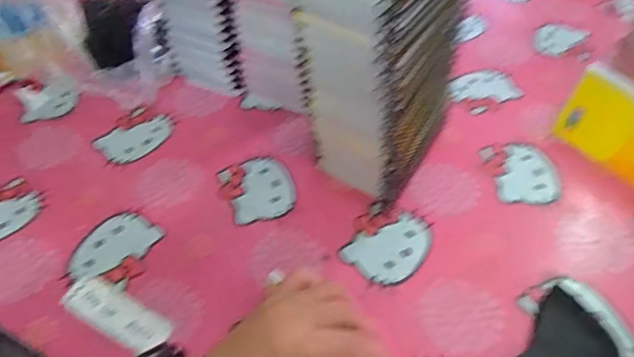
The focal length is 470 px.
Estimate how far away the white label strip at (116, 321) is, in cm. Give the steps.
Edges: (71, 284), (162, 344)
Physical size ~ 9.3 cm
Apparent size = sqrt((162 - 71)**2 + (344 - 284)**2) = 109 px
Depth = focal length * physical size / apparent size = 470 * 9.3 / 109 = 40.1 cm
